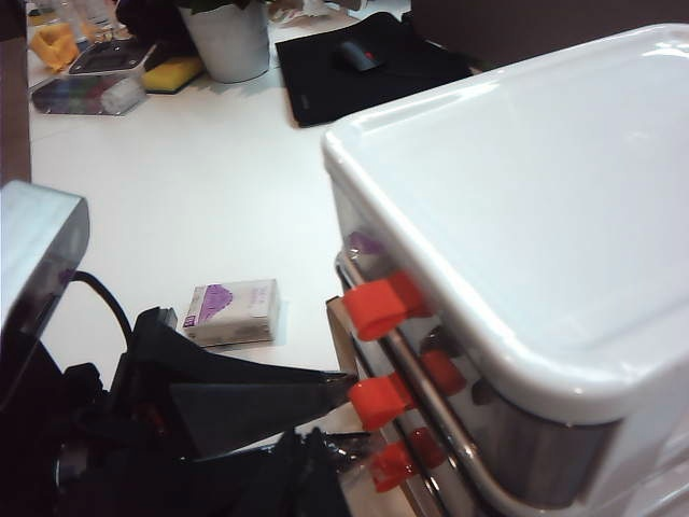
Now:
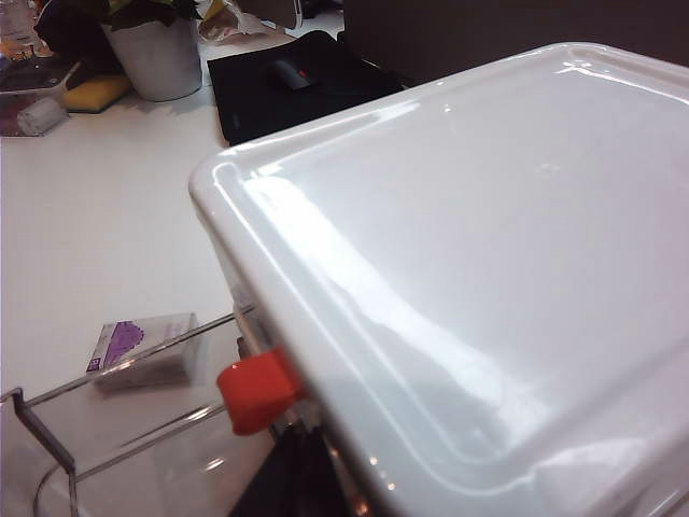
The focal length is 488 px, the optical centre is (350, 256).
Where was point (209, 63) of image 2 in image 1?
[277, 45]
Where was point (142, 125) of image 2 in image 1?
[216, 105]
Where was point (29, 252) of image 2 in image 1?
[120, 221]
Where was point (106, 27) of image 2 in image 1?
[183, 10]
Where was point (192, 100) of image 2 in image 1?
[260, 82]
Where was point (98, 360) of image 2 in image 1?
[193, 317]
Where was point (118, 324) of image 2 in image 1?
[209, 287]
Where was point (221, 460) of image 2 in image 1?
hidden
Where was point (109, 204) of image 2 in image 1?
[190, 179]
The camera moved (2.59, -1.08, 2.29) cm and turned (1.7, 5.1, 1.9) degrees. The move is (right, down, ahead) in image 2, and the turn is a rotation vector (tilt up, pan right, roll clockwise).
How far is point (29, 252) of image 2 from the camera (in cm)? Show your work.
Same point in image 1: (120, 221)
Lens distortion: small
Corrected for the turn = (120, 221) rotated by (-1.7, -5.1, -1.9) degrees = (64, 243)
Disparity in x = 64 - 29 = 35 px
Pixels from centre = 64 - 350 = -286 px
Depth = (focal length · move right - pixels from centre · move ahead) / disparity = (488 · 2.59 - (-286) · 2.29) / 35 = (1263.92 - (-654.94)) / 35 = 1918.86 / 35 = 54.8 cm
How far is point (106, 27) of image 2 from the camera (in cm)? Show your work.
Same point in image 1: (183, 10)
Lens distortion: small
Corrected for the turn = (183, 10) rotated by (-1.7, -5.1, -1.9) degrees = (128, 26)
Disparity in x = 128 - 106 = 22 px
Pixels from centre = 128 - 350 = -222 px
Depth = (focal length · move right - pixels from centre · move ahead) / disparity = (488 · 2.59 - (-222) · 2.29) / 22 = (1263.92 - (-508.38)) / 22 = 1772.3 / 22 = 80.6 cm
